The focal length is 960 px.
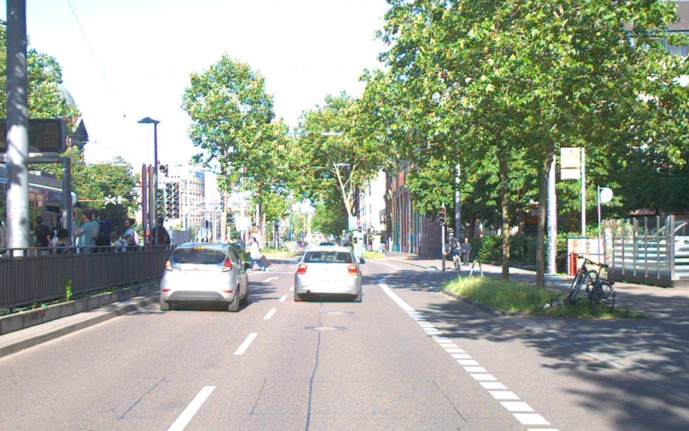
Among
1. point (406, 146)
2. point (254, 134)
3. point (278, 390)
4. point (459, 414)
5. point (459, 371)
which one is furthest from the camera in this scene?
point (254, 134)

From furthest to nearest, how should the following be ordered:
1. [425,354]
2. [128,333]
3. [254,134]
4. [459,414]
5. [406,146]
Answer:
[254,134], [406,146], [128,333], [425,354], [459,414]

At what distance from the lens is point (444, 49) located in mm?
23570

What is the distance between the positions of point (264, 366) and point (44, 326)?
208 inches

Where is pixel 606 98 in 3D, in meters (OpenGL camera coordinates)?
(6.03, 2.57, -22.22)

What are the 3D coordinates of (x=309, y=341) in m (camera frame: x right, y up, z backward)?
(-0.56, -1.93, -15.42)

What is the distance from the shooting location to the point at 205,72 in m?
56.2

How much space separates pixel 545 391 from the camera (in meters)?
10.4

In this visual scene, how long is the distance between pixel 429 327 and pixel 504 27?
1047 cm

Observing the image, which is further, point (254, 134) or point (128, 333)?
point (254, 134)

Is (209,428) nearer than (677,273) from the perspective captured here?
Yes

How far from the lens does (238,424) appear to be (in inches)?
329

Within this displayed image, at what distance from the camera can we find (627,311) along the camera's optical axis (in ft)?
64.6

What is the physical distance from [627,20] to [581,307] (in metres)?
6.47

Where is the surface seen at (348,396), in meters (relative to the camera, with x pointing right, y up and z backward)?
(0.04, -1.76, -9.81)

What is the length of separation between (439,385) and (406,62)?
18393mm

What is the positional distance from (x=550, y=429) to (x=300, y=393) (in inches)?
114

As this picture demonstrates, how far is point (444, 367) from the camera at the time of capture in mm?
12247

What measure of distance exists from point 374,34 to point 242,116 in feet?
83.0

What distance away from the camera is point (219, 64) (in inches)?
2212

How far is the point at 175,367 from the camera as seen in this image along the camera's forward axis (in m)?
12.0

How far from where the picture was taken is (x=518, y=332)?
17.4 metres
